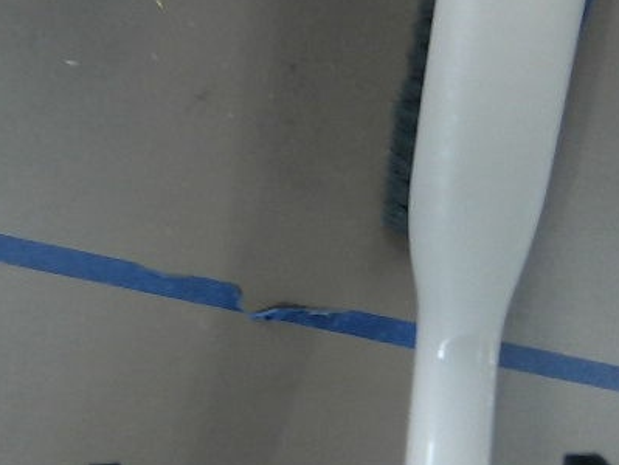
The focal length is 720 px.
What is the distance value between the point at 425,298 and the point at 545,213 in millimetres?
78

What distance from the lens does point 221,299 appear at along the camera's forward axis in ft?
0.836

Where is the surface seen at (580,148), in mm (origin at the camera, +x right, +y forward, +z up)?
(94, 254, 30)

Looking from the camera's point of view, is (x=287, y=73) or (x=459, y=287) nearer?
(x=459, y=287)

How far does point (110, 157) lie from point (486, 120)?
0.397 feet

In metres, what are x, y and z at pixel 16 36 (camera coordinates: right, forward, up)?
(-0.092, 0.223, 0.062)

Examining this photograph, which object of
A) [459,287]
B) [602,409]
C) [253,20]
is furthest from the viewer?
[602,409]

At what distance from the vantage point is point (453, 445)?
207 mm

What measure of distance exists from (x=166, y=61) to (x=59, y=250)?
74 millimetres

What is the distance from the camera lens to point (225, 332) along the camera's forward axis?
0.258 m

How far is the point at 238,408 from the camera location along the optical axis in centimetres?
26.7

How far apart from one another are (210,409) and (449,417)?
97 mm

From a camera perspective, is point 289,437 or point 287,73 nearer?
point 287,73

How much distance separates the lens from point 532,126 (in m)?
0.197

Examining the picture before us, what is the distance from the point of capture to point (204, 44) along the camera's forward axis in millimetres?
230

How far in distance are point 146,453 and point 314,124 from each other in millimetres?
137

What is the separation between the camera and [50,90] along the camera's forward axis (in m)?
0.228

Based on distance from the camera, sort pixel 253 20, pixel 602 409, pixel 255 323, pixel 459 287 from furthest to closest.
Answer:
pixel 602 409, pixel 255 323, pixel 253 20, pixel 459 287

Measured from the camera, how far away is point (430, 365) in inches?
8.23

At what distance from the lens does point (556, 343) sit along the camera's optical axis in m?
0.274

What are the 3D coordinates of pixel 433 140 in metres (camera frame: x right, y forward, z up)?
(0.034, 0.198, 0.025)

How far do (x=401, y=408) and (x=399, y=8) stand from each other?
145mm
